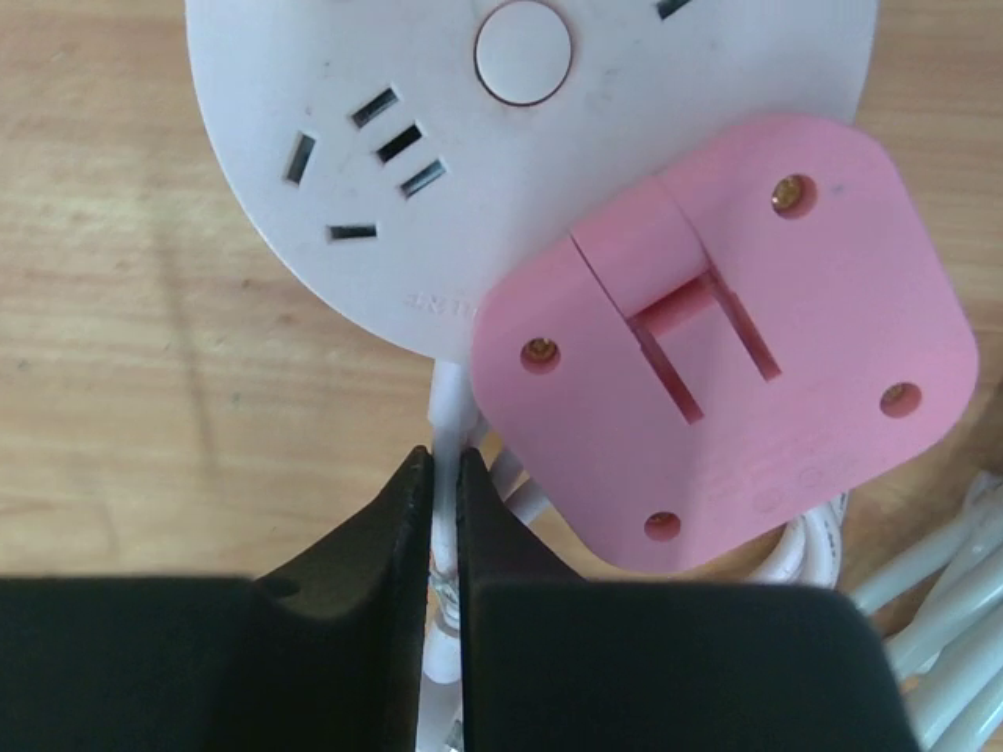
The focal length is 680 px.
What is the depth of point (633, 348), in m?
0.107
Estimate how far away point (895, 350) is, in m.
0.105
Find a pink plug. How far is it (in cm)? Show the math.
Pixel: (726, 351)
Edges: (514, 450), (928, 239)
Span in the image = √((928 - 514)² + (450 - 239)²) = 465 px
True span ≈ 7.1 cm
Distance = focal length · true span / span in the image = 680 · 7.1 / 465 = 10.4 cm
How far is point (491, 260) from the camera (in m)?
0.112
